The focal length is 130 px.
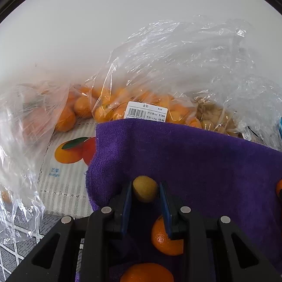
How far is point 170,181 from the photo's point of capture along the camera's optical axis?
138 mm

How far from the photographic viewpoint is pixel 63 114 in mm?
170

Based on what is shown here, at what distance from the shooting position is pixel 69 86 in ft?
0.581

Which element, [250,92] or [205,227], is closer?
[205,227]

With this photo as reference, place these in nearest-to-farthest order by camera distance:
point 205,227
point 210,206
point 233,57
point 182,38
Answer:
point 205,227 → point 210,206 → point 182,38 → point 233,57

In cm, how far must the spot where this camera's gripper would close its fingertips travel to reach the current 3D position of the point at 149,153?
3.7

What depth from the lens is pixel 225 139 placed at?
15.1 centimetres

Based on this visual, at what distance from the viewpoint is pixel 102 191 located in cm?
9.4

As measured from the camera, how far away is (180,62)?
182mm

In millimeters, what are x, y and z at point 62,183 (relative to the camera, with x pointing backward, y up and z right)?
(-134, -49, -95)

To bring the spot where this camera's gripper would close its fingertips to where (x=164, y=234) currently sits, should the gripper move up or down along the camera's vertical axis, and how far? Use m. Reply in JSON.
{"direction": "down", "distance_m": 0.026}

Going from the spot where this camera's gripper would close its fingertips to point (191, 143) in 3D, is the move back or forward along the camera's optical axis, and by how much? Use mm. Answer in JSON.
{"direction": "forward", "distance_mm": 25}

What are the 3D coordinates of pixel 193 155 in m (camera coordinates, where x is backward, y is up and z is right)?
(-0.155, -0.018, 0.065)

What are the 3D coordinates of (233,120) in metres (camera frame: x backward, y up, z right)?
(-0.175, 0.035, 0.147)

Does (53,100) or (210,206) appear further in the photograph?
(53,100)

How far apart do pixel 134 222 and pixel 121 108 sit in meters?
0.144

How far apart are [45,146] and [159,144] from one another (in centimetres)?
12.5

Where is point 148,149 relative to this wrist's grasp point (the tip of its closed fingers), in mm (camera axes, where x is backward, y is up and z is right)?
(-20, 34, 5)

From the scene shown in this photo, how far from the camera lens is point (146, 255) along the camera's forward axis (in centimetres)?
8.6

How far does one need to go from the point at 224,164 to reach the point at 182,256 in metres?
0.130

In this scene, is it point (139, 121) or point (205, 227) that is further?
point (139, 121)

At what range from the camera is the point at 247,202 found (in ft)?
0.397

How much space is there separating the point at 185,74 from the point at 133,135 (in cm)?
14.1

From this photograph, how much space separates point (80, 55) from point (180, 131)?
8.93 inches

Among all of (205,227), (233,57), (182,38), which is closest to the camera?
(205,227)

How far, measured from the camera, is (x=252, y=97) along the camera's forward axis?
0.187 meters

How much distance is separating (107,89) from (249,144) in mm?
229
